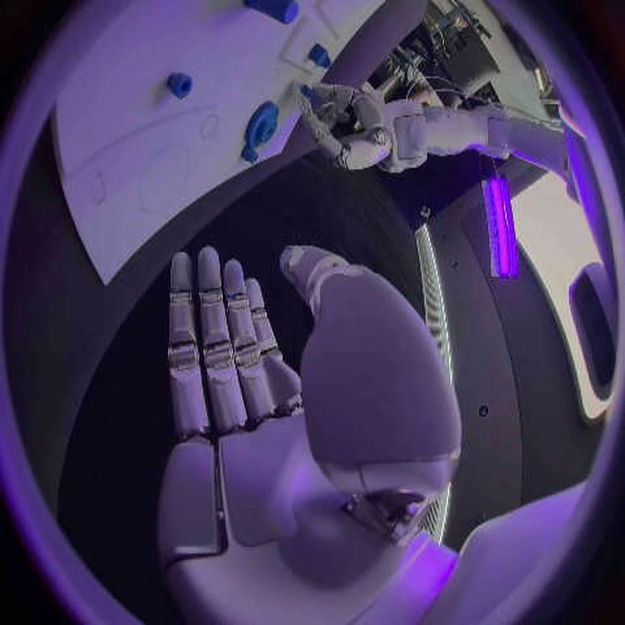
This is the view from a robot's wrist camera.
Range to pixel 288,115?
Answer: Approx. 24.7 cm.
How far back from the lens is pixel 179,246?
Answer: Approx. 23.2 cm.
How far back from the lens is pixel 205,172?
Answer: Approx. 17.3 cm.
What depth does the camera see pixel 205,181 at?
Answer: Approx. 18.5 cm.
